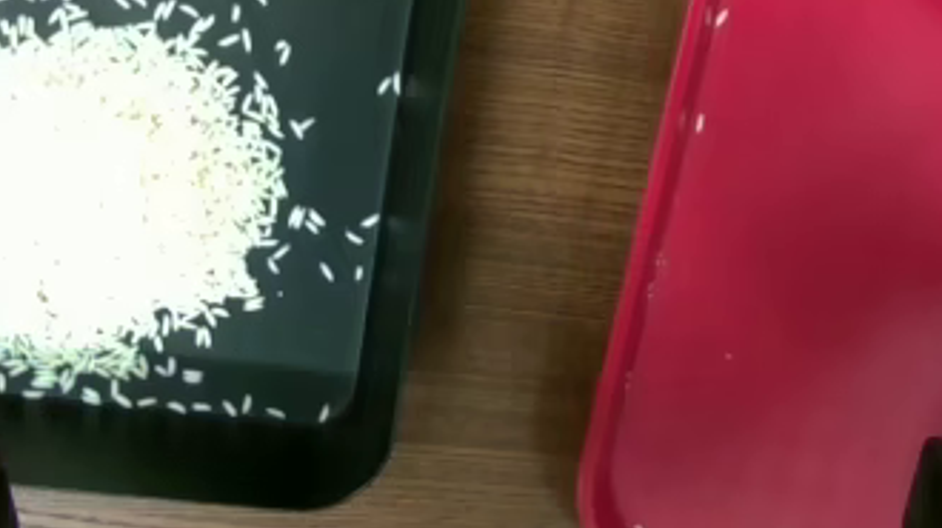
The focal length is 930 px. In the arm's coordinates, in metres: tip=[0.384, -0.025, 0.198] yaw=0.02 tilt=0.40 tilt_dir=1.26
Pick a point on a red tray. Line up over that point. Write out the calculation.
Red tray: at (886, 292)
Going straight down, the gripper lands at: (379, 210)
Offset right in the picture ≈ 0.179 m
Offset up in the picture ≈ -0.033 m
Picture right, in the arm's axes = (cos(yaw), sin(yaw)) = (cos(0.02), sin(0.02)) = (1.000, 0.020)
Picture up, in the arm's axes = (-sin(yaw), cos(yaw)) = (-0.020, 1.000)
Move = offset right * picture right + offset up * picture up = 0.179 * (1.000, 0.020) + (-0.033) * (-0.020, 1.000) = (0.180, -0.029) m
Goal = tip + move = (0.384, -0.025) + (0.180, -0.029) = (0.564, -0.054) m
Distance to move = sqrt(0.180^2 + (-0.029)^2) = 0.182 m
Lined up before the move (within 0.02 m)? 0.182 >= 0.02, so no
